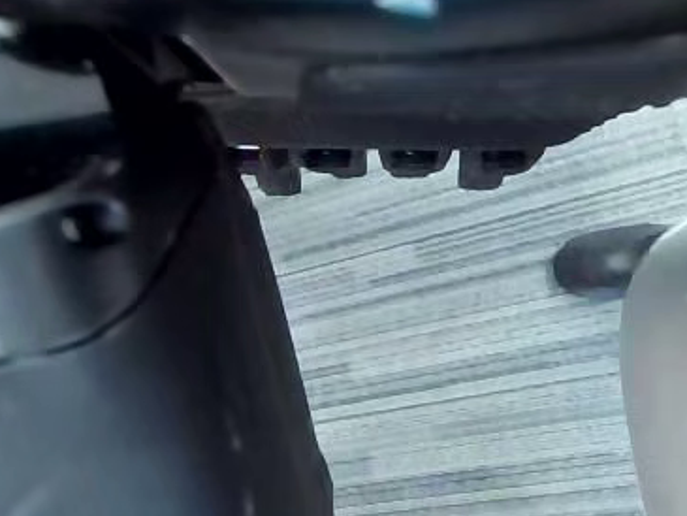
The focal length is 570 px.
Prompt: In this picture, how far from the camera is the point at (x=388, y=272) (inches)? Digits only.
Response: 25.4

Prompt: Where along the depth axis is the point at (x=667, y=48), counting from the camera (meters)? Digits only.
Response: 0.055

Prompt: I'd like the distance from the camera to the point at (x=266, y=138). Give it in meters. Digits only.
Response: 0.080

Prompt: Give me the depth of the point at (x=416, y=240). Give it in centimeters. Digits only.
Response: 63.9

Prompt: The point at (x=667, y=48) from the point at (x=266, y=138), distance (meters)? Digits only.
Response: 0.049

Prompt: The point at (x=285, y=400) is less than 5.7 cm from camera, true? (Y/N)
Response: N

